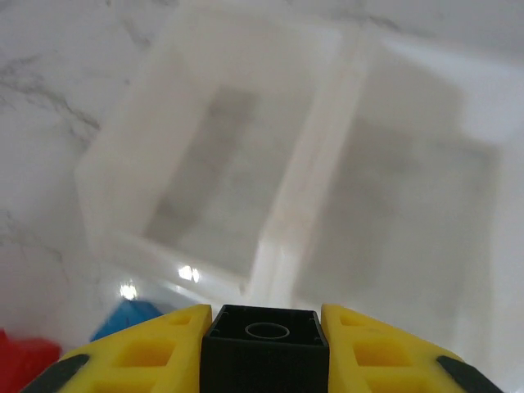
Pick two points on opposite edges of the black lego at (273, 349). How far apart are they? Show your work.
Real span ~ 2.8 cm
Endpoints: (201, 349), (328, 349)
Span in pixels = 328 - 201 = 127 px
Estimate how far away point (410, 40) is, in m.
0.180
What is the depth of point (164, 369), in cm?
5.9
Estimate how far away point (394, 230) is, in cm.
22.1
